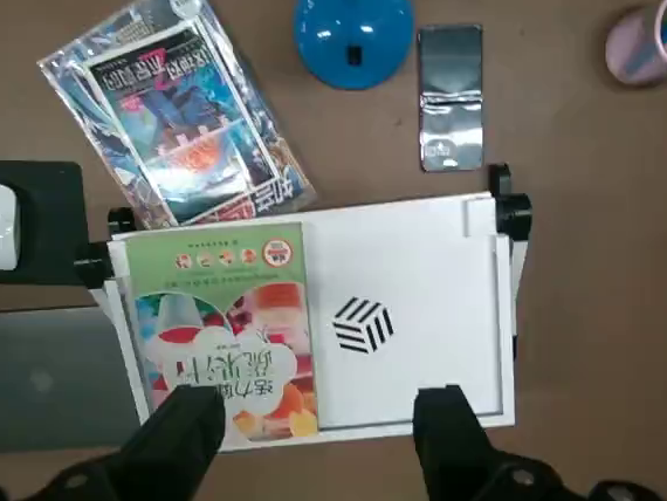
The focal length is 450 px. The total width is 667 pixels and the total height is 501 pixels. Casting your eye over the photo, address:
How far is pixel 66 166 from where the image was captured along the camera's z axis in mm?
582

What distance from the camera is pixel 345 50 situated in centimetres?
52.6

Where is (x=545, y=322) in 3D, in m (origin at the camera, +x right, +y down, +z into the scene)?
(0.285, 0.097, 0.595)

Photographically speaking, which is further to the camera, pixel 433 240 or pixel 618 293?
pixel 618 293

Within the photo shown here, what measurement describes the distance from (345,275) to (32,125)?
43.9 cm

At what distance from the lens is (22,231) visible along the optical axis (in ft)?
1.976

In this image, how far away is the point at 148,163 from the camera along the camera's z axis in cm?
53.4

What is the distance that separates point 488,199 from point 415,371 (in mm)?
203

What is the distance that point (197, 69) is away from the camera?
53.5cm

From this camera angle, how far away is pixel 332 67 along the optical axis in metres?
0.532

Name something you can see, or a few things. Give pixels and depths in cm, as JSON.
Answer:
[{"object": "white stand", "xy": [420, 272], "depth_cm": 47.2}]

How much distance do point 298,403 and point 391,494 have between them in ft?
0.943

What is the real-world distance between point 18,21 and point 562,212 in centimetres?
69.9

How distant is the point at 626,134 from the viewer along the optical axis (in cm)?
53.9

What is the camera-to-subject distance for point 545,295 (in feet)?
1.926

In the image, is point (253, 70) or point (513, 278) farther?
point (253, 70)

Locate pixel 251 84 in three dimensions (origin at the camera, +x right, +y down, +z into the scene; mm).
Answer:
(-98, -198, 544)
